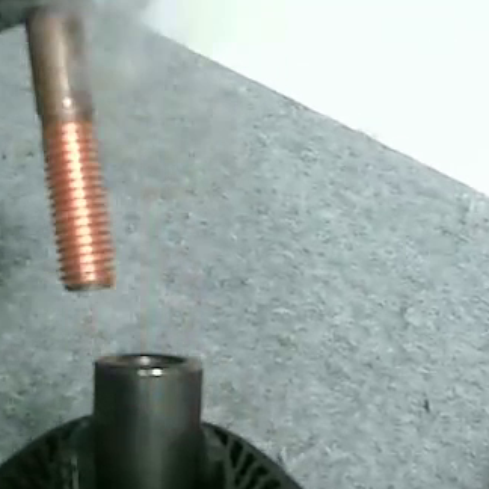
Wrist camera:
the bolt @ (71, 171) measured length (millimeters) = 46
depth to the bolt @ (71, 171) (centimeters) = 11.2
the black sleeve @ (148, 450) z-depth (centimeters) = 11.6
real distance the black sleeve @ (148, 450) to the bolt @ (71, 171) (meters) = 0.049
